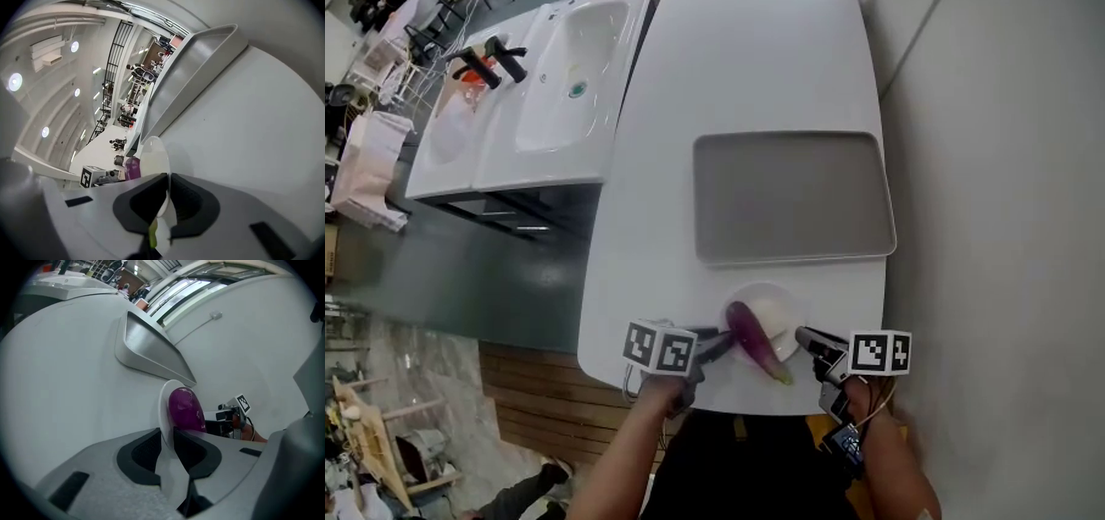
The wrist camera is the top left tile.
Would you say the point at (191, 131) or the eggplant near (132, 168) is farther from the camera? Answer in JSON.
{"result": "eggplant near (132, 168)"}
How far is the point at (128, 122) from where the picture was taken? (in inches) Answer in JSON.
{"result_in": 42.3}
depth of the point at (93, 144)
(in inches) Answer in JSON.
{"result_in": 170.6}
